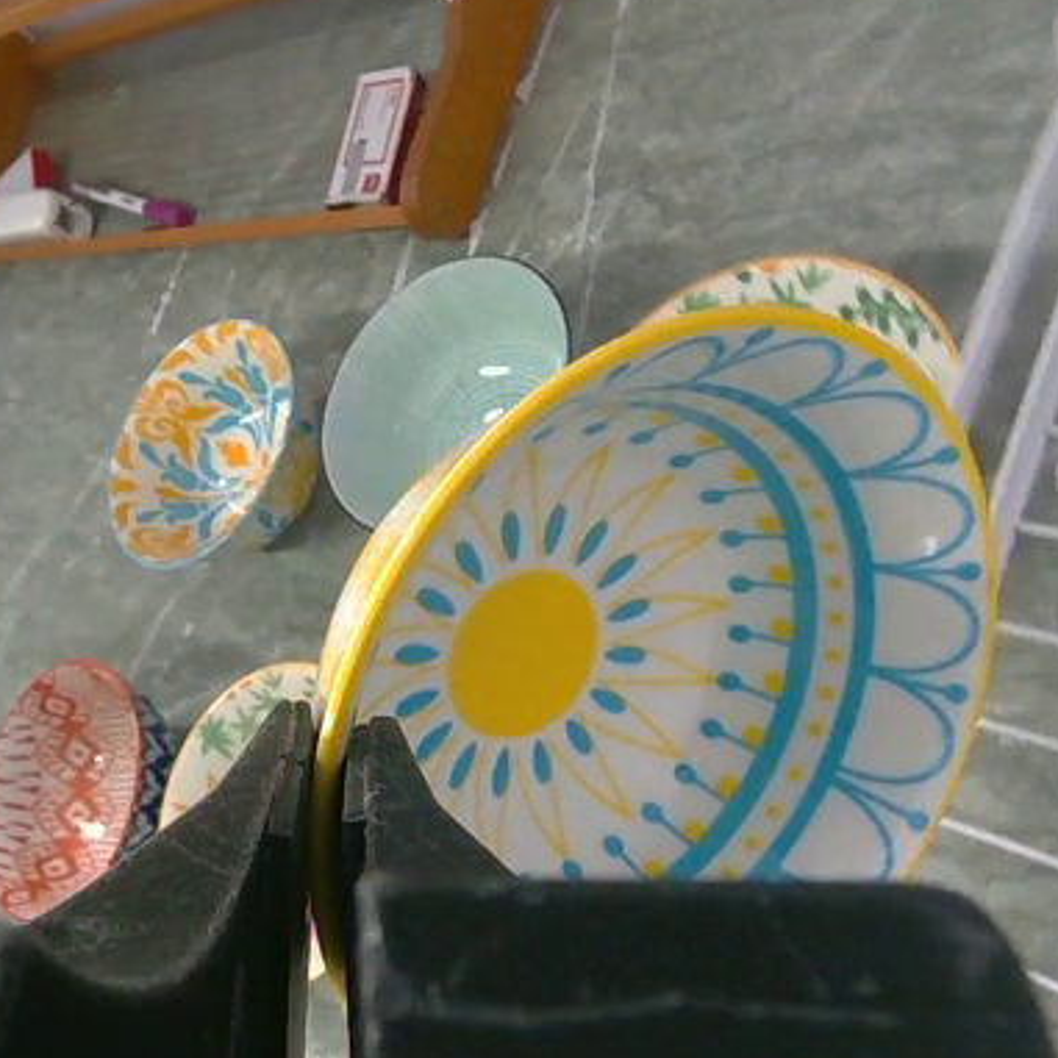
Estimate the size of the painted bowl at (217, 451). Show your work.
Physical span ≈ 9.5 cm
Edge pixels: (180, 346), (230, 537)
Apparent span = √((230 - 180)² + (537 - 346)²) = 197 px
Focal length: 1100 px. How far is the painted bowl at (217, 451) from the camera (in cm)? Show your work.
Depth = focal length · physical span / apparent span = 1100 · 9.5 / 197 = 53.0 cm
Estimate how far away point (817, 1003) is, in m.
0.032
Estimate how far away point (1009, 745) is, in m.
0.309
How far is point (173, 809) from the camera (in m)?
0.438
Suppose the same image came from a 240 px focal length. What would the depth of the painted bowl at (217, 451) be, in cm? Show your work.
Depth = focal length · physical span / apparent span = 240 · 9.5 / 197 = 11.6 cm
